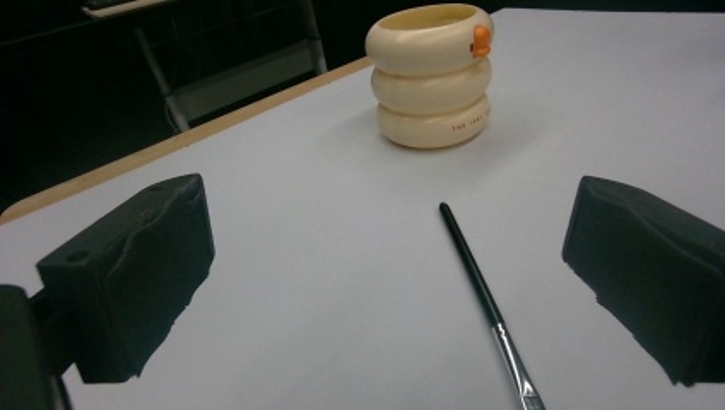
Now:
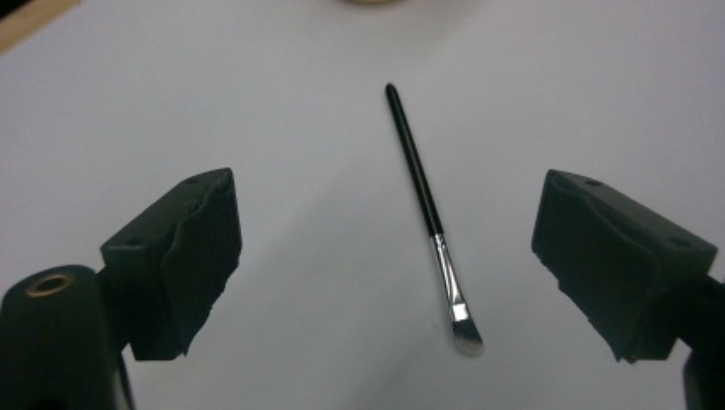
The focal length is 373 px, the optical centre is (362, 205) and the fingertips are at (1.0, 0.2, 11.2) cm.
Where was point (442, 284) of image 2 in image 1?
[510, 377]
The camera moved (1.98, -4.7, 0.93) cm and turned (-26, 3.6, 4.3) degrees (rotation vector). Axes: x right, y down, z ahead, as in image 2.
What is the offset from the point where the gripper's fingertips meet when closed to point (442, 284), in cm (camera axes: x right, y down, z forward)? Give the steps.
In image 1: (510, 377)
Lens distortion: small
Without the rotation = (510, 377) rotated by (26, -3.6, -4.3) degrees = (477, 186)
Parallax in y = 186 - 284 = -98 px
Pixels from centre = 186 - 205 = -19 px
Depth = (focal length · move down - pixels from centre · move ahead) / parallax = (373 · (-4.7) - (-19) · 0.93) / (-98) = (-1753.1 - (-17.67)) / (-98) = -1735.43 / (-98) = 17.7 cm
Right of the camera = (x - centre x) · depth / focal length = (442 - 362) · 17.7 / 373 = 3.8 cm
Down from the camera = (y - centre y) · depth / focal length = (284 - 205) · 17.7 / 373 = 3.7 cm
Offset = (right, down, depth) - fingertips = (3.8, 3.7, 17.7) - (1.0, 0.2, 11.2) = (2.8, 3.5, 6.5) cm
Between the fingers? no
